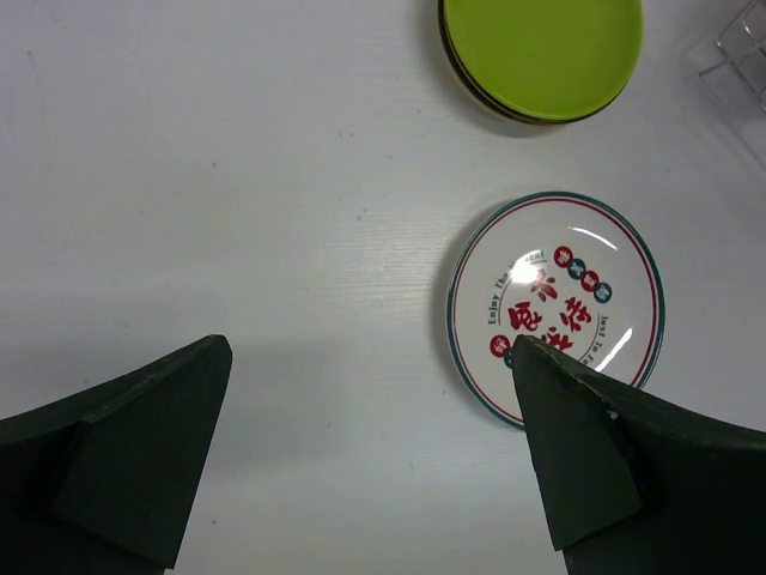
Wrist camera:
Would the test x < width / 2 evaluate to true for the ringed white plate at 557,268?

No

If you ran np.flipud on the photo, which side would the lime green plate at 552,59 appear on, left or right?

Right

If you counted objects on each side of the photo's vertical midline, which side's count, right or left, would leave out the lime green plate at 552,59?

Left

